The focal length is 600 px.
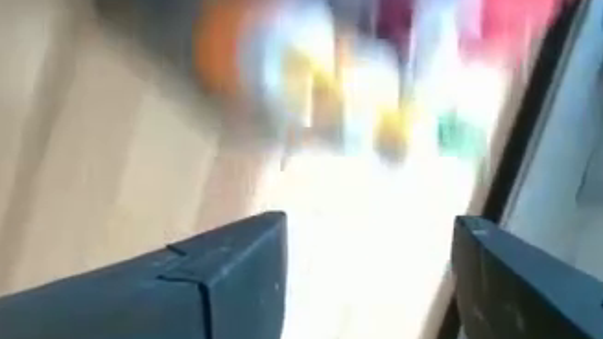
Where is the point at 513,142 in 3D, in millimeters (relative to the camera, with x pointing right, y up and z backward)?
(170, 22, -476)

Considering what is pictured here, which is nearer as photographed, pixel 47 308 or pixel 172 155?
pixel 47 308

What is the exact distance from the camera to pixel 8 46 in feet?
0.693

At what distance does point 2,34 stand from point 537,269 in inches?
7.73

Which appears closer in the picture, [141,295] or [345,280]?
[141,295]

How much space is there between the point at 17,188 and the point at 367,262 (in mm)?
248

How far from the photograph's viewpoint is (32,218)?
0.790ft

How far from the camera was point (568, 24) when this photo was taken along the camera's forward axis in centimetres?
46.2

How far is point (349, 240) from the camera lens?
39.5 cm

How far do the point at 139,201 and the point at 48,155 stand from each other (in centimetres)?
4.9

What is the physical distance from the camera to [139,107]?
25.5 centimetres

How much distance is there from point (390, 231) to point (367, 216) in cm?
3.4

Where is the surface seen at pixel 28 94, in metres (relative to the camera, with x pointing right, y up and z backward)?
(-0.100, 0.028, -0.222)

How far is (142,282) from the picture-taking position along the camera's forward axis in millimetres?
73

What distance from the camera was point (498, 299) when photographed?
0.085m

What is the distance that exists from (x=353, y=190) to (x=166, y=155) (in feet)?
0.468

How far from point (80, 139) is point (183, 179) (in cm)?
5.6

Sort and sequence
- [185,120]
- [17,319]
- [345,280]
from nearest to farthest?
[17,319] → [185,120] → [345,280]

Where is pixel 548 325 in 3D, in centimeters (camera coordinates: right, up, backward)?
(3.0, -1.9, -7.2)

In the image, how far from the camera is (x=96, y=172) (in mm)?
252

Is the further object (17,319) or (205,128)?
(205,128)

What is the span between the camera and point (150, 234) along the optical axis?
11.15 inches

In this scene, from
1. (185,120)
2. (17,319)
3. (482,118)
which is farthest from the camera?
(482,118)
